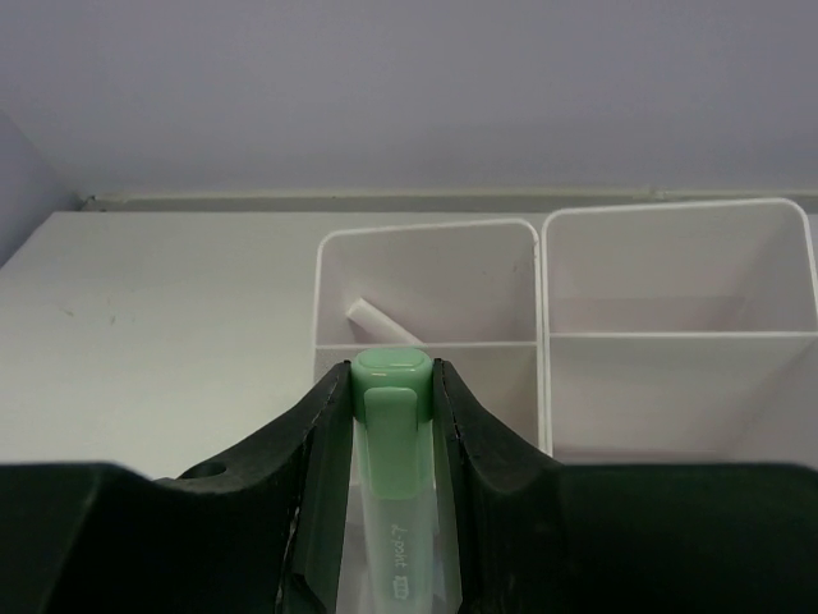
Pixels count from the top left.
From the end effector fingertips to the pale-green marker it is 1.3 cm.
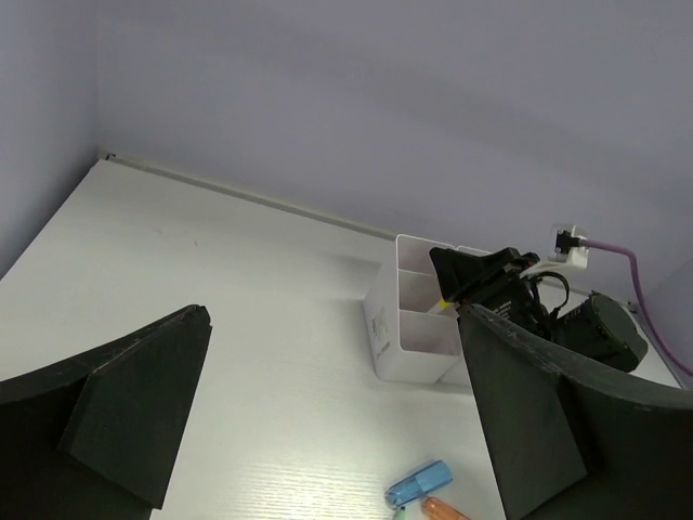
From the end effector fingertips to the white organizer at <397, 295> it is 39.8 cm.
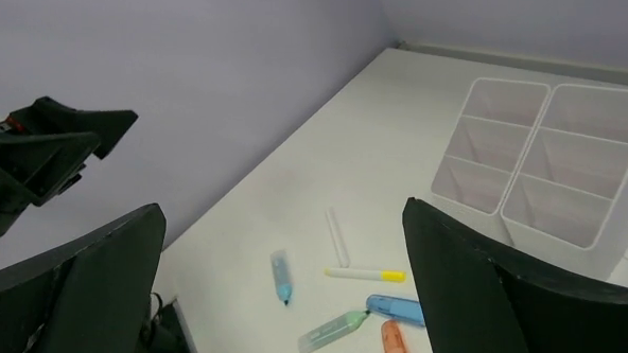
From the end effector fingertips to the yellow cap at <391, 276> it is 43.9 cm.
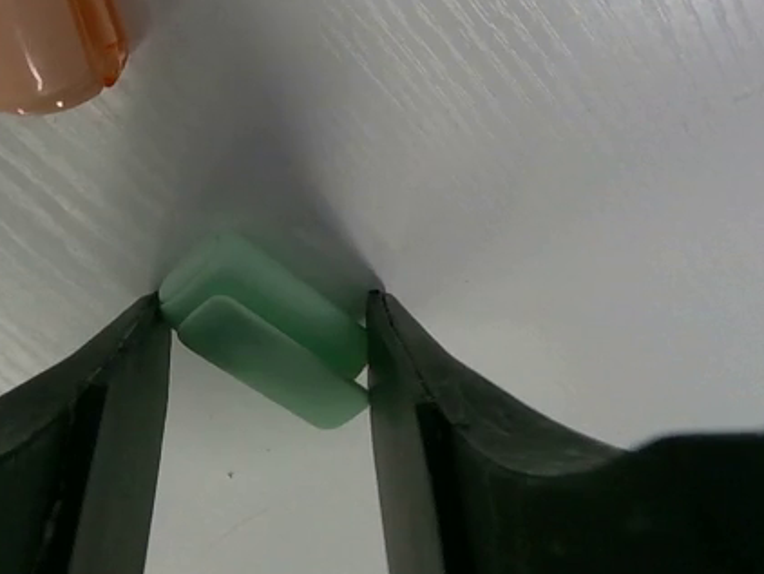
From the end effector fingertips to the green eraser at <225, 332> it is 1.5 cm.
